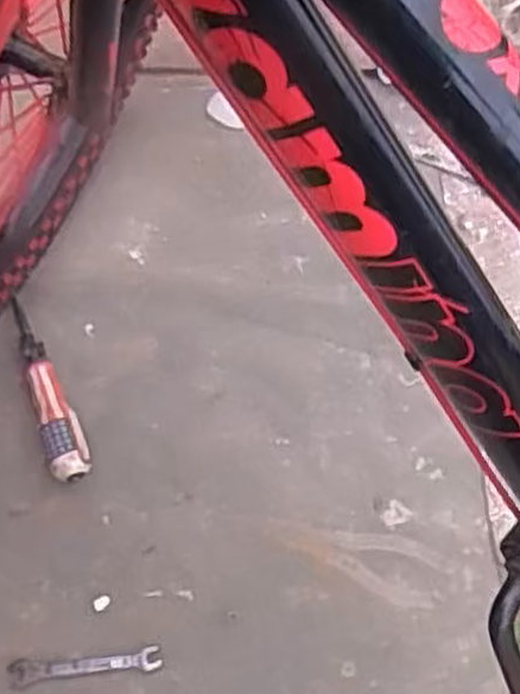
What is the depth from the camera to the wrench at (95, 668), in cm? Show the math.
Edges: (6, 674), (163, 660)
True size across the view ≈ 12.8 cm
Size in pixels = √((163 − 6)² + (674 − 660)²) = 158 px
Focal length ≈ 890 px
Distance from the camera = focal length × true size / size in pixels = 890 × 12.8 / 158 = 72.1 cm
